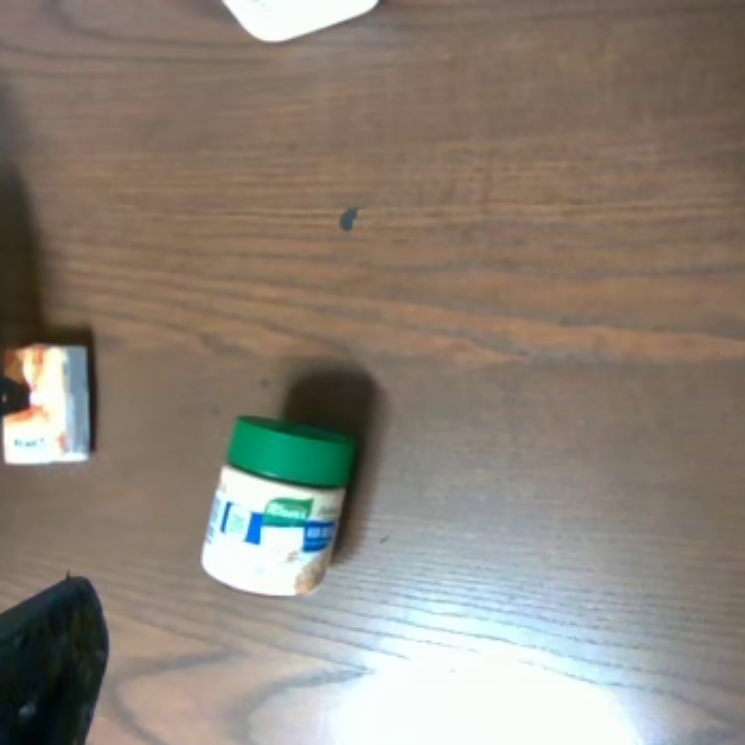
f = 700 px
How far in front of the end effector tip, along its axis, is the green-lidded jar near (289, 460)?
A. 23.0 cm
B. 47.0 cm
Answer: A. 23.0 cm
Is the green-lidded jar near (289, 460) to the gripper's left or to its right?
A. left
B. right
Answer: A. left
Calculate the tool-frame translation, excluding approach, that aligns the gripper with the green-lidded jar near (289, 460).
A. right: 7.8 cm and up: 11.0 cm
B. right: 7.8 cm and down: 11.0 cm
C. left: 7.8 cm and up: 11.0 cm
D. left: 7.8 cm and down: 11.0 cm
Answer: D. left: 7.8 cm and down: 11.0 cm
